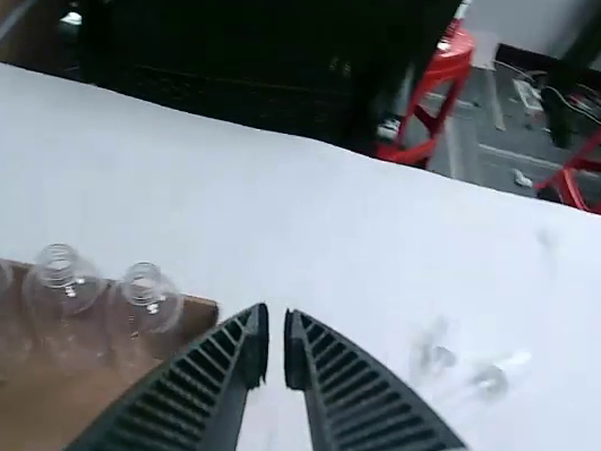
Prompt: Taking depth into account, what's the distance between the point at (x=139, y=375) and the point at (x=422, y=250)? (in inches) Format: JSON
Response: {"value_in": 10.4}

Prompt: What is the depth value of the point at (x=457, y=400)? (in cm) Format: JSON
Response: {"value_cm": 38.4}

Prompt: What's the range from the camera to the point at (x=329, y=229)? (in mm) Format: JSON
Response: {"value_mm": 458}

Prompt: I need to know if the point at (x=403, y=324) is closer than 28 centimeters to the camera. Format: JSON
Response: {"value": false}

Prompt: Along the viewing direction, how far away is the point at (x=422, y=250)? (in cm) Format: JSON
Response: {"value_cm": 46.6}

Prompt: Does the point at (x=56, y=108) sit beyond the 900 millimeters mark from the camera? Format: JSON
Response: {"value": false}

